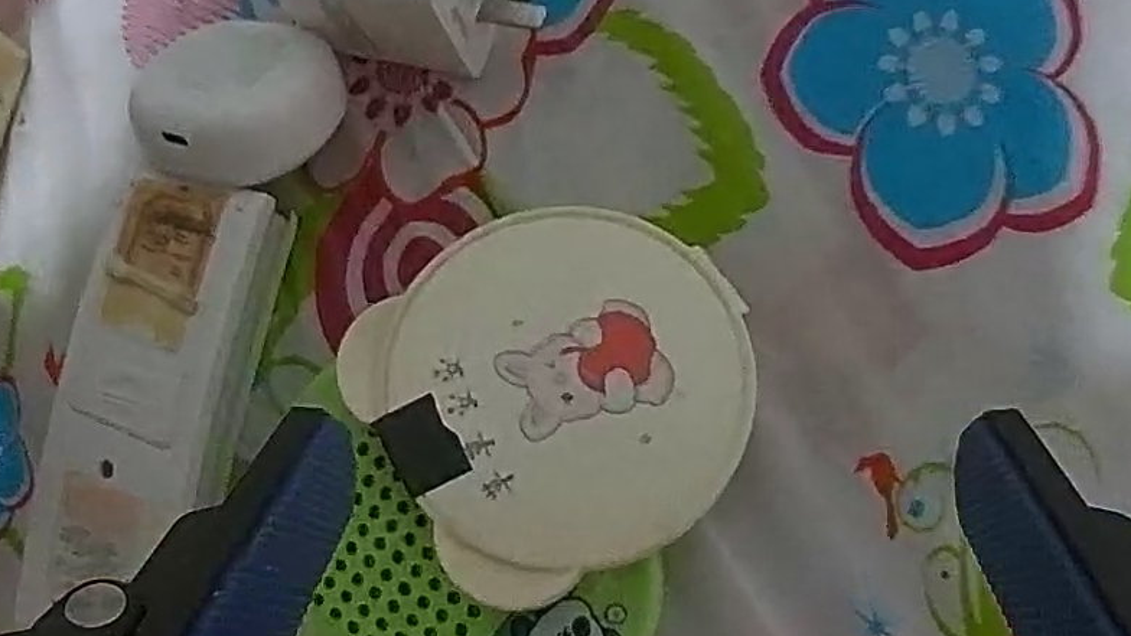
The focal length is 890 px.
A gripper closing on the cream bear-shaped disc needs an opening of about 7.4 centimeters.
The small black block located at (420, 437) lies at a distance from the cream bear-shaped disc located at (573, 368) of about 3.3 centimeters.
